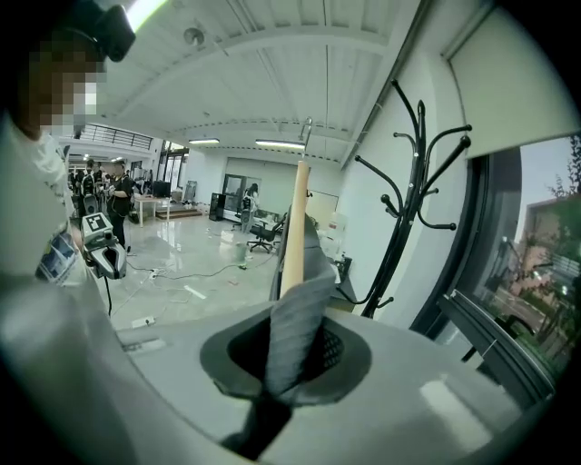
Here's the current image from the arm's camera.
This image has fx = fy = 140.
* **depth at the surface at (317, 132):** 2.3 meters
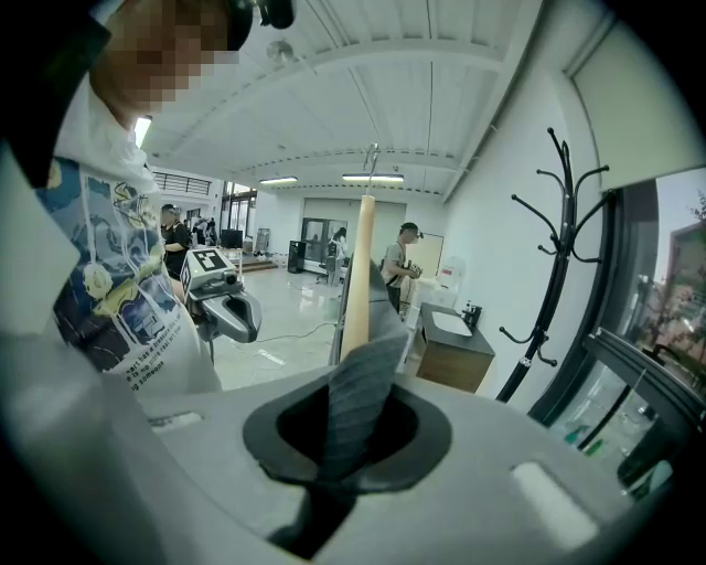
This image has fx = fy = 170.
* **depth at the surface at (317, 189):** 4.4 meters
